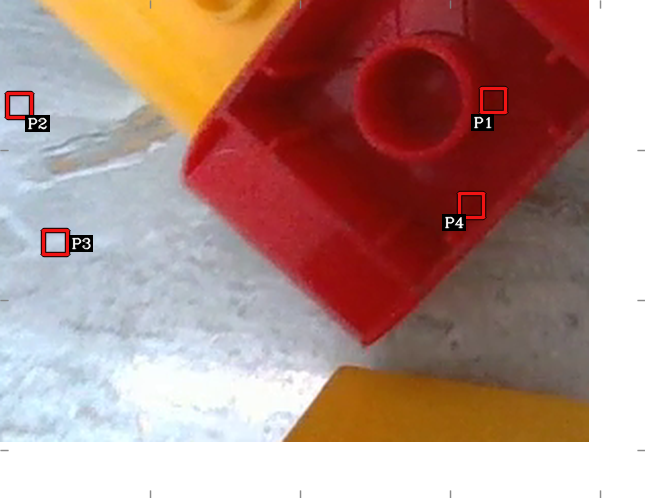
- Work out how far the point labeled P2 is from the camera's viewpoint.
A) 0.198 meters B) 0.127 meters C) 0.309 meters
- B
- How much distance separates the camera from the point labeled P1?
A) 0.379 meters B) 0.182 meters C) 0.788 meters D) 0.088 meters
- D
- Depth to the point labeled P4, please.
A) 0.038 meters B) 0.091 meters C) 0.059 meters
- B
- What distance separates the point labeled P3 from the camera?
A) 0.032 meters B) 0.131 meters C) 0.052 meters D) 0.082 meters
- B
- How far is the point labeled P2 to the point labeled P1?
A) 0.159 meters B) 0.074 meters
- B
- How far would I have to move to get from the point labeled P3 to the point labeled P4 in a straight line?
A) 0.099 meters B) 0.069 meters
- B
